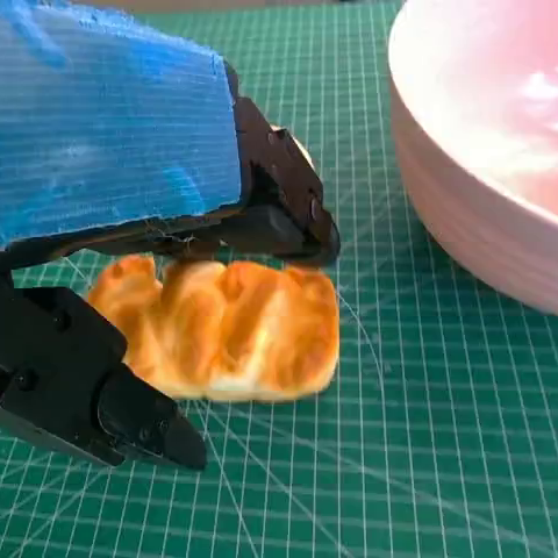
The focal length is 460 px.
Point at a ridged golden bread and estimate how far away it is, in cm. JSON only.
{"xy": [223, 326], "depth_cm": 18.4}
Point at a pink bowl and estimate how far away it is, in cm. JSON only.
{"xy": [526, 140], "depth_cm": 25.4}
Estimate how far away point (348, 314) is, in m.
0.227
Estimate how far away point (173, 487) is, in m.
0.191
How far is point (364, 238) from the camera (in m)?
0.251
